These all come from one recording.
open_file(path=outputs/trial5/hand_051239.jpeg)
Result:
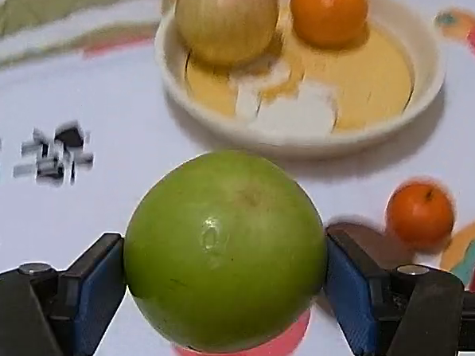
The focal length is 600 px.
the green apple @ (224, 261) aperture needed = 48 mm
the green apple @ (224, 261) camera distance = 124 mm
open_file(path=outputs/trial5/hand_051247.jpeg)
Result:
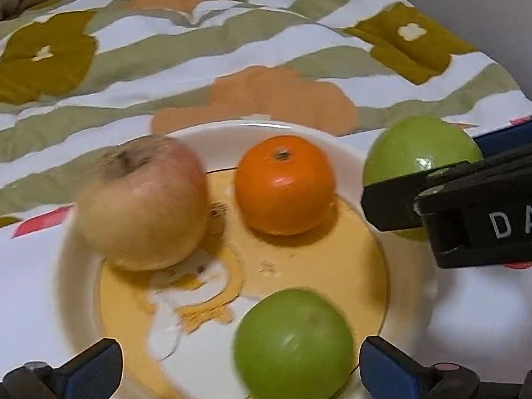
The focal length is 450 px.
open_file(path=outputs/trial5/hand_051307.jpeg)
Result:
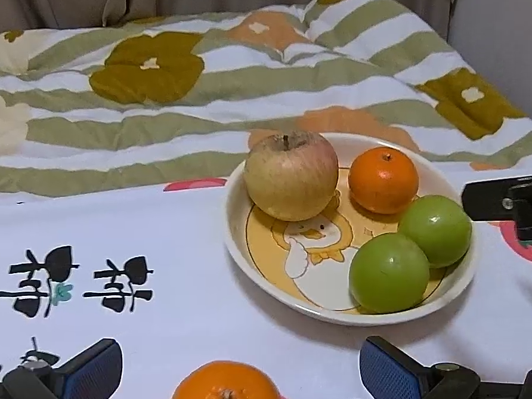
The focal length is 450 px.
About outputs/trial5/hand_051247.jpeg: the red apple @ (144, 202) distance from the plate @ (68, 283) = 64 mm
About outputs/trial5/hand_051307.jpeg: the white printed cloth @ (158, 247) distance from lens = 348 mm
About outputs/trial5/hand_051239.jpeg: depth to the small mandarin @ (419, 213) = 300 mm
